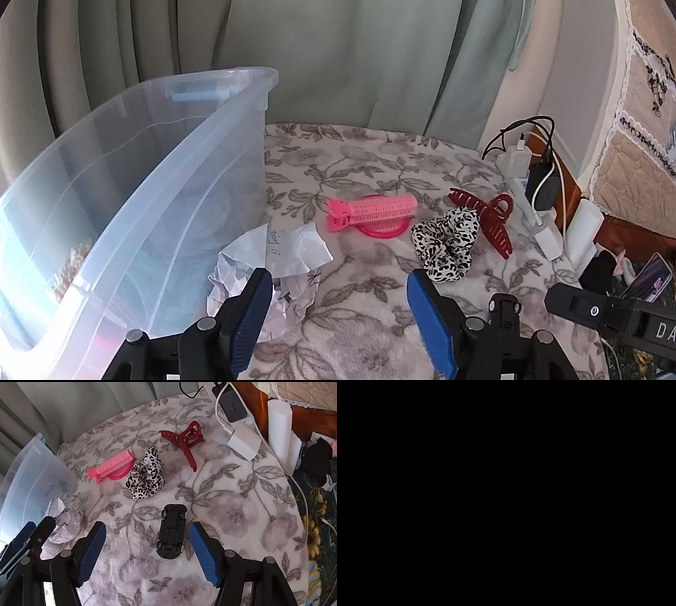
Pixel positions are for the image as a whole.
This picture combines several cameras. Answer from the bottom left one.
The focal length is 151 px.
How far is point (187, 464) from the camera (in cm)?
25.5
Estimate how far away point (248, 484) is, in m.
0.19
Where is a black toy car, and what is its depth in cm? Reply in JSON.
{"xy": [171, 531], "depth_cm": 18.8}
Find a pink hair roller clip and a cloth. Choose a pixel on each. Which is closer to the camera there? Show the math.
Pink hair roller clip: pixel (111, 467), depth ≈ 30.6 cm
Cloth: pixel (228, 506), depth ≈ 18.9 cm
Depths: 18.9 < 30.6
Closer to the camera: cloth
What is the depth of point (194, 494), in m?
0.22
